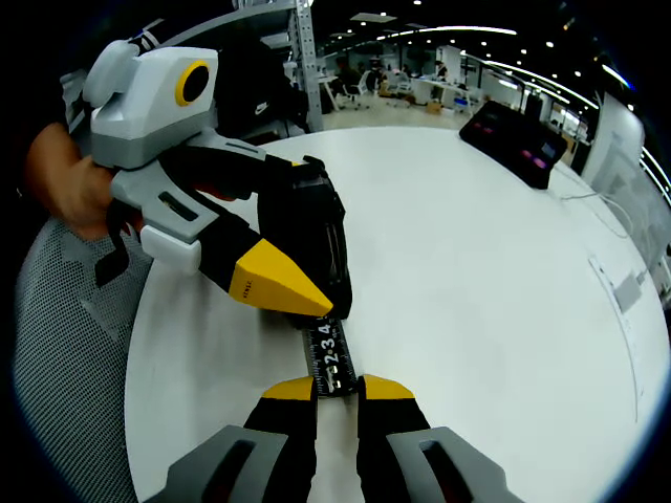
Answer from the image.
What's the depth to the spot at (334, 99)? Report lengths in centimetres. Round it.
about 335 cm
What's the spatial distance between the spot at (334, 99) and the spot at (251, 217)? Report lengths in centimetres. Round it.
about 440 cm
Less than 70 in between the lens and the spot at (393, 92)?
no
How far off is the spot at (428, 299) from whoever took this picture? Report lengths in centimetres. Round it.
about 16 cm
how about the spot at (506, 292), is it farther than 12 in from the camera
no
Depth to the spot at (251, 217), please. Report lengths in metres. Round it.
about 0.25 m
